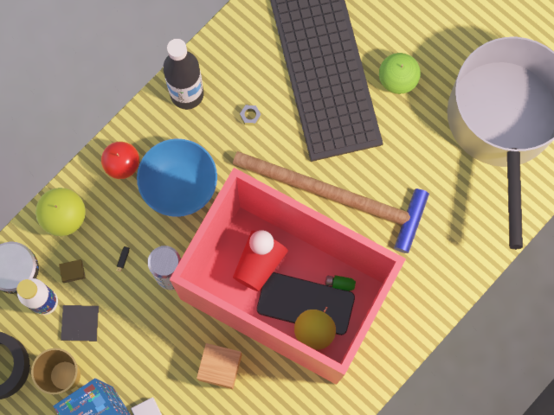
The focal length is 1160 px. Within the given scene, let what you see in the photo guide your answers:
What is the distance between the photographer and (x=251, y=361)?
1953 mm

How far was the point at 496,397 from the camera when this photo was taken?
9.305 feet

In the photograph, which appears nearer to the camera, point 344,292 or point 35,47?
point 344,292

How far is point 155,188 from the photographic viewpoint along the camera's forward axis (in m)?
2.008

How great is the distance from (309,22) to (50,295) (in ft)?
2.157

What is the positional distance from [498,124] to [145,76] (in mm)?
1225

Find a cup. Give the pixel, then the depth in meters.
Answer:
[55, 372], 1.944 meters

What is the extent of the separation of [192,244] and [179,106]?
0.357 metres

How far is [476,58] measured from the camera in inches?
78.81

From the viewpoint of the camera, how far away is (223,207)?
1.828 metres

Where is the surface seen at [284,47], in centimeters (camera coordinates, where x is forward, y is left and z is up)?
(205.9, -1.3, 28.4)

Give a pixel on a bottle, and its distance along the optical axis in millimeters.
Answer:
(183, 76), 1896 millimeters

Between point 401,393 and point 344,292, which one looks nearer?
point 344,292

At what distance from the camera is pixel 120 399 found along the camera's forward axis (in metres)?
1.925

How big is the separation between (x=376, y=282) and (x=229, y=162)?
0.329 m

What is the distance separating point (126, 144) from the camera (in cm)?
198.2

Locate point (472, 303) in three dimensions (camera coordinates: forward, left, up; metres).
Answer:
(1.977, -0.332, -0.163)

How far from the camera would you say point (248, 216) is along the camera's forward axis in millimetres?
2004

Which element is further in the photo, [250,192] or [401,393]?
[401,393]
